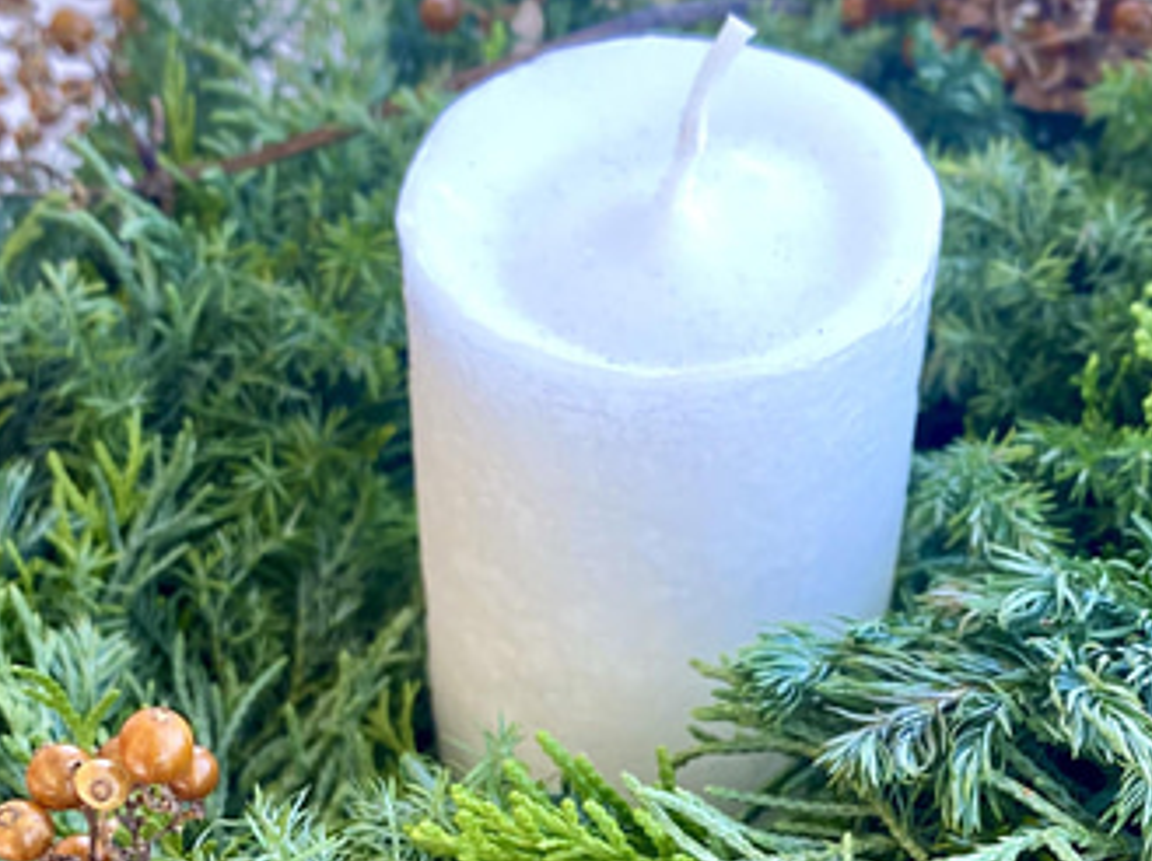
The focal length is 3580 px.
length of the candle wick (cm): 1.9
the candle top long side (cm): 5.3
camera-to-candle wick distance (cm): 34.6
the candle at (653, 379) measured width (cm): 5.1
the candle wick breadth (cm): 0.2
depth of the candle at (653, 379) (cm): 34.1
